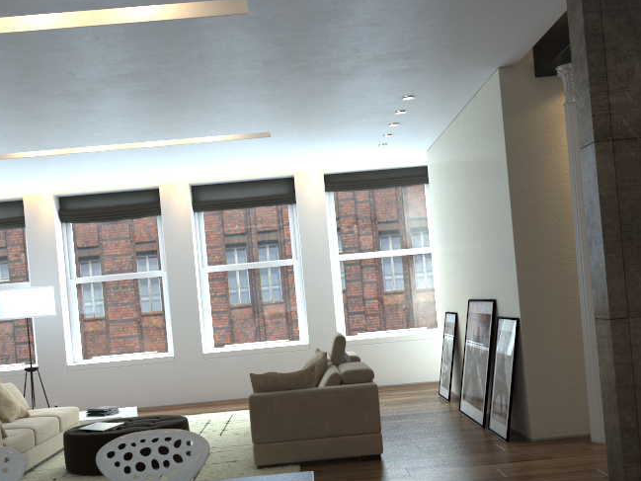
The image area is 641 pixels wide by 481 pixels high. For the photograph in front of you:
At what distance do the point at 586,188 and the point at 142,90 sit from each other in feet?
11.4

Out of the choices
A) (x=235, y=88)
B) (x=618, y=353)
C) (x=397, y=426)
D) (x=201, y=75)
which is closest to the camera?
(x=618, y=353)

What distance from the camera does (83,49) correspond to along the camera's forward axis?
5678 millimetres

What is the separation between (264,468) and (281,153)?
4579 millimetres

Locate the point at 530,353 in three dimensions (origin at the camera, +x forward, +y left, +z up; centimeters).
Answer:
(695, -168, -90)

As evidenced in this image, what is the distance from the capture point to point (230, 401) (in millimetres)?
11692

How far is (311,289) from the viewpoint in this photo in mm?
11933

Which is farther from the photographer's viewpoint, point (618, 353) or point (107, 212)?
point (107, 212)

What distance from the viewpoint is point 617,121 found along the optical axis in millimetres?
4999

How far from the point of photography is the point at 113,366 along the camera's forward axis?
1181 cm

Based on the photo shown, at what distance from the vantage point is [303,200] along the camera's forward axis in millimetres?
12016

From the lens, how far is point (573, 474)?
560cm

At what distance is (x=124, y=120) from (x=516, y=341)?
12.7 feet

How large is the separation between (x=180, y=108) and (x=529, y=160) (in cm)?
294

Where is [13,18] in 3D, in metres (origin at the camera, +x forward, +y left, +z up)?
(5.23, 1.80, 1.30)

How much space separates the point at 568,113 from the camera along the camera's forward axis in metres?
6.77

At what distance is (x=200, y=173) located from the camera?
1122cm

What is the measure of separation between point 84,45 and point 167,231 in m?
6.47

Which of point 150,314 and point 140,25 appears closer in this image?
point 140,25

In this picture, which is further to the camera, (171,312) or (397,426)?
(171,312)

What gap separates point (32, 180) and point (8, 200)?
1795 millimetres

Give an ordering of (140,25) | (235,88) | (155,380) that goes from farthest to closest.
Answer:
(155,380)
(235,88)
(140,25)

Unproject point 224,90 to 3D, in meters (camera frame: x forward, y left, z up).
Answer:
(7.05, 0.76, 1.19)
